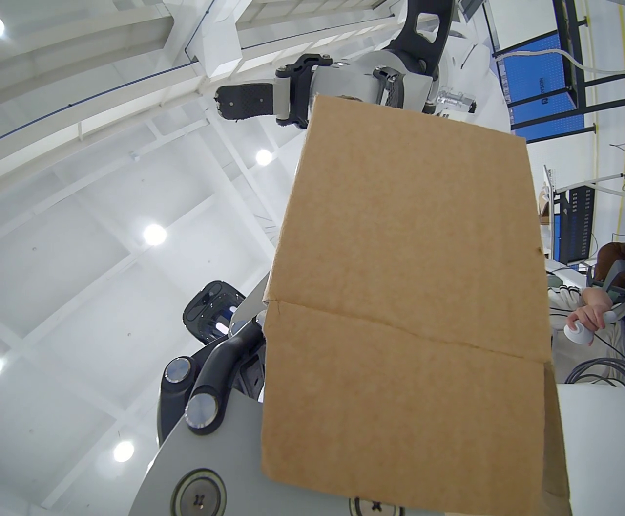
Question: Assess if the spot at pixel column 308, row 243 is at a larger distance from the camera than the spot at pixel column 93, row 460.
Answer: No.

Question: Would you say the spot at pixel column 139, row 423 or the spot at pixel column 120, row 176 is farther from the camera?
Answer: spot at pixel column 139, row 423

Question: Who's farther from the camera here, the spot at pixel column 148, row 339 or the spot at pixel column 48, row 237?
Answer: spot at pixel column 148, row 339

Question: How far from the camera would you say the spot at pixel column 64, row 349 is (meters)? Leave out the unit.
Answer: 2.8

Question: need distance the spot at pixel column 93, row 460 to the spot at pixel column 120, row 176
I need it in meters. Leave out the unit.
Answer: 4.0

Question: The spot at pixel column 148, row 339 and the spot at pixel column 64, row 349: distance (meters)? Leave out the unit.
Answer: 0.9

